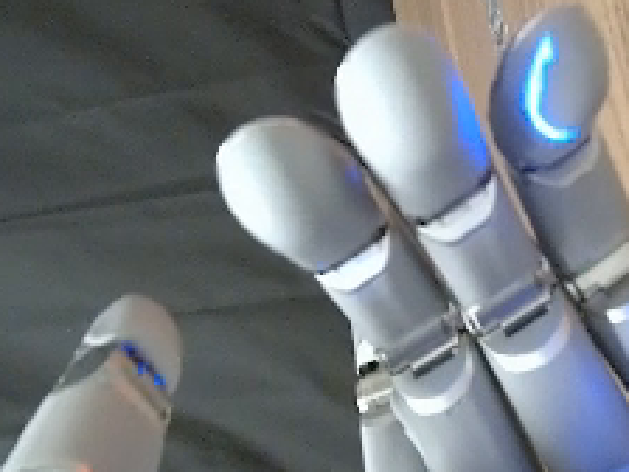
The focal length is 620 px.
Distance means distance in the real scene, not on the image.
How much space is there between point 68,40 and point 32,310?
238 millimetres

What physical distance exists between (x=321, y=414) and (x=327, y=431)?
16 mm

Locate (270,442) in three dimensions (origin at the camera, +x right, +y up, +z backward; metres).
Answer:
(-0.039, -0.185, -0.600)

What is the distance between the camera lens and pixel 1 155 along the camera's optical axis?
664mm

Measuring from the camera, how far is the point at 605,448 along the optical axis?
3.30 inches

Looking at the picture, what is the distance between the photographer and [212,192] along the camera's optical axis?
2.102 feet

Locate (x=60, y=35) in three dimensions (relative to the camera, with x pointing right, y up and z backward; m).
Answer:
(-0.231, 0.168, -0.677)

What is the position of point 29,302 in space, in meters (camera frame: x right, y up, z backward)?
(-0.261, -0.063, -0.642)

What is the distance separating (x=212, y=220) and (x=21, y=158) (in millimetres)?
183

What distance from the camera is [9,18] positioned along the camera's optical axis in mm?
683

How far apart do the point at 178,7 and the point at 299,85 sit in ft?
0.439

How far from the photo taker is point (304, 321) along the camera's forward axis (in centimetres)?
61.4

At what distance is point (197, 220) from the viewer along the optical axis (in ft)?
2.092

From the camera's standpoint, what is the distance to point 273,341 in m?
0.614

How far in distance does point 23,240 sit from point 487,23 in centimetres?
48.0

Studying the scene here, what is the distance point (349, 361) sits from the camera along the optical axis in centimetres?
60.2

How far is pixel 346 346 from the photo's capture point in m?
0.605

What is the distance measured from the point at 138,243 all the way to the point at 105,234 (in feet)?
0.105
